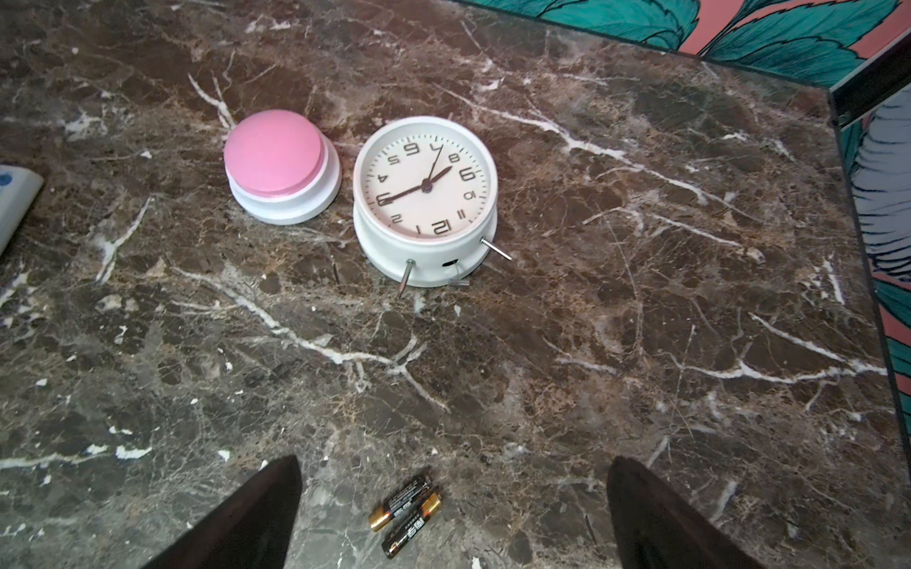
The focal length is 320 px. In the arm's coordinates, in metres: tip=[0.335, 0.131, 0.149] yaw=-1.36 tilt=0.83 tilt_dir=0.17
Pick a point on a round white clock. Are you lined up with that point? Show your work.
Round white clock: at (425, 170)
Where the gripper would land if lowered straight down: (438, 446)
Error right in the image ≈ -0.013 m
Error up in the image ≈ 0.176 m
Image right, in the arm's axes = (cos(yaw), sin(yaw)) = (cos(-1.36), sin(-1.36)) = (0.209, -0.978)
Image up, in the arm's axes = (-sin(yaw), cos(yaw)) = (0.978, 0.209)
Move = error right × image right + error up × image up = -0.013 × (0.209, -0.978) + 0.176 × (0.978, 0.209) = (0.169, 0.049) m
New position = tip + move = (0.335, 0.131) + (0.169, 0.049) = (0.504, 0.180) m
Distance to move = √(0.169² + 0.049²) = 0.176 m
Lined up (within 0.02 m)? 0.176 ≥ 0.02, so no
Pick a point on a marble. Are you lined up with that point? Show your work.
Marble: at (210, 342)
Where the gripper would land if lowered straight down: (438, 446)
Error right in the image ≈ -0.165 m
Error up in the image ≈ 0.065 m
Image right, in the arm's axes = (cos(yaw), sin(yaw)) = (cos(-1.36), sin(-1.36)) = (0.209, -0.978)
Image up, in the arm's axes = (-sin(yaw), cos(yaw)) = (0.978, 0.209)
Move = error right × image right + error up × image up = -0.165 × (0.209, -0.978) + 0.065 × (0.978, 0.209) = (0.029, 0.175) m
New position = tip + move = (0.335, 0.131) + (0.029, 0.175) = (0.364, 0.306) m
Distance to move = √(0.029² + 0.175²) = 0.177 m
Lined up (within 0.02 m)? 0.177 ≥ 0.02, so no
